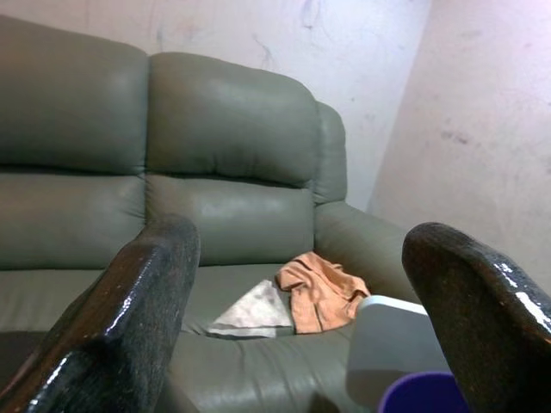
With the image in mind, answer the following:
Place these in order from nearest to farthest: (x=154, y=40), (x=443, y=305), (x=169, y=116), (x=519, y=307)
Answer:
1. (x=519, y=307)
2. (x=443, y=305)
3. (x=169, y=116)
4. (x=154, y=40)

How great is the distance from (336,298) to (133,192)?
1.985 ft

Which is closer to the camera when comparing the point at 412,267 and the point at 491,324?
the point at 491,324

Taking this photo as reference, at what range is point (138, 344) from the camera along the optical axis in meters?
0.06

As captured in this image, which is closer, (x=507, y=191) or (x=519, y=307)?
(x=519, y=307)

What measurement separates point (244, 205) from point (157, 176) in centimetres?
25.9

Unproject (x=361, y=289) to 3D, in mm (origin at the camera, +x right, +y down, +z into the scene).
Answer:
(210, 215, 908)

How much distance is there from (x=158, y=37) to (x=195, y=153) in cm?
45.3

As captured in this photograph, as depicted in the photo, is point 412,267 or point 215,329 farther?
point 215,329

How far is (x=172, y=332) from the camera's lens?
0.275 ft

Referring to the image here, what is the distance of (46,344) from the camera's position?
0.06 m

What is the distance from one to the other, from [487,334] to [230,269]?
94.1cm

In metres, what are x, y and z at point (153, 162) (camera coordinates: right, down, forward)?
(-0.345, -0.121, 0.959)

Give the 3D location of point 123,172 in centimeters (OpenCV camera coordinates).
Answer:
(-41.7, -9.1, 93.4)

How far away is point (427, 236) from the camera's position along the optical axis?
0.307 feet

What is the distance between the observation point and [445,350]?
0.271ft

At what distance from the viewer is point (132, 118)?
2.983 feet

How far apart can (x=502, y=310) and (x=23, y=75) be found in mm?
1036

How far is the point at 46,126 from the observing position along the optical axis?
0.83 metres

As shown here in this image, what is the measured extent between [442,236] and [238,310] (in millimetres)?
773

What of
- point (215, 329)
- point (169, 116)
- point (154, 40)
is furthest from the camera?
point (154, 40)

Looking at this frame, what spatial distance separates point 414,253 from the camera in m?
0.10

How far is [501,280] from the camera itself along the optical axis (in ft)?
0.22
